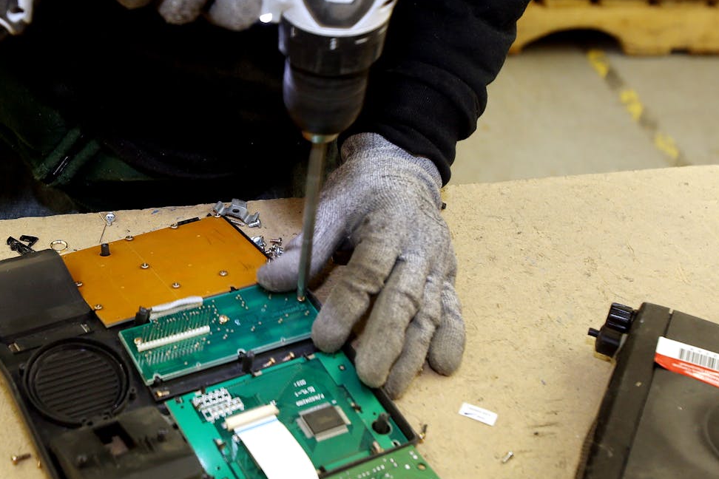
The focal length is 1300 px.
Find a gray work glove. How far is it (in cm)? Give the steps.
Location: (384, 266)
Endpoints: (362, 133), (402, 392)
Size in pixels = sqrt((402 - 362)^2 + (392 - 133)^2) = 262 px
Actual size: about 15.6 cm
Depth = focal length * actual size / size in pixels = 1300 * 15.6 / 262 = 77.4 cm
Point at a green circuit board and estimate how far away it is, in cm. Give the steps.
Location: (302, 413)
Endpoints: (185, 436), (382, 406)
Size in pixels = sqrt((382 - 185)^2 + (436 - 406)^2) = 199 px
Actual size: about 10.8 cm
Depth = focal length * actual size / size in pixels = 1300 * 10.8 / 199 = 70.6 cm
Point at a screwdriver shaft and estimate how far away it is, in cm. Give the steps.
Location: (310, 214)
Endpoints: (302, 301), (319, 143)
Size in pixels = sqrt((319 - 302)^2 + (301 - 143)^2) = 159 px
Actual size: about 8.9 cm
Depth = focal length * actual size / size in pixels = 1300 * 8.9 / 159 = 72.8 cm
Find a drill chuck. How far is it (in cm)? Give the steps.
Location: (325, 77)
Endpoints: (311, 140), (336, 38)
Size in pixels = sqrt((336 - 311)^2 + (140 - 38)^2) = 105 px
Actual size: about 5.5 cm
Depth = focal length * actual size / size in pixels = 1300 * 5.5 / 105 = 68.1 cm
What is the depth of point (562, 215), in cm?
91.0
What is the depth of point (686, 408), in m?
0.68
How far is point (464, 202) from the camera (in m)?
0.92
